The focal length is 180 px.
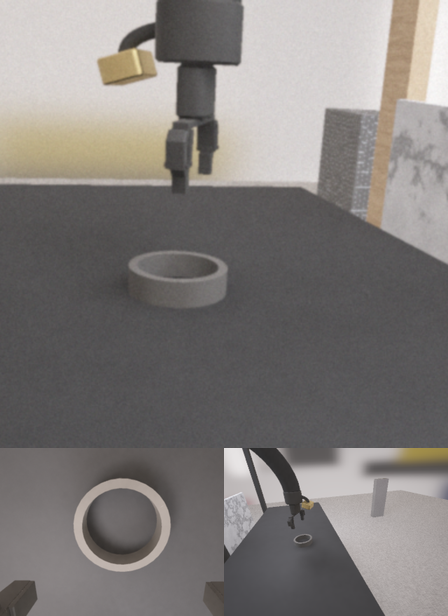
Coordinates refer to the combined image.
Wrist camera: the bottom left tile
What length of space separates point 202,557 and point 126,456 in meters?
0.138

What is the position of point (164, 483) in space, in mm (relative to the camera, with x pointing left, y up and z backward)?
(-53, 49, -178)

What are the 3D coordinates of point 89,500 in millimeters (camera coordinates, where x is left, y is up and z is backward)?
(21, 28, -163)

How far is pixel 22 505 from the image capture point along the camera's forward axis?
0.192 metres

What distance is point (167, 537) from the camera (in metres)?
0.170

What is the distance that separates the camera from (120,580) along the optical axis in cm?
21.5

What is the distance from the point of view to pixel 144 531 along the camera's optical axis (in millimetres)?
195

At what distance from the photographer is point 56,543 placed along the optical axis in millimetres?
204

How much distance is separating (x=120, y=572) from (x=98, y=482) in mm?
106

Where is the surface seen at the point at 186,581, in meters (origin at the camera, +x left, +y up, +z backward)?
(-0.090, -0.059, -0.211)

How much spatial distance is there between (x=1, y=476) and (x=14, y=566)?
10.3 centimetres

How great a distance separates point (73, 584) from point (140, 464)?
0.158 meters

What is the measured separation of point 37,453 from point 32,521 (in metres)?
0.070

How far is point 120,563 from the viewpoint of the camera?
18.5 cm

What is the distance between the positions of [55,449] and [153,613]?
0.724 ft

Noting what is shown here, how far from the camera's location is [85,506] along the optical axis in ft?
0.541

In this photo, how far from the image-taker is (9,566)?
21.6 centimetres

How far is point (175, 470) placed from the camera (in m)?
0.174
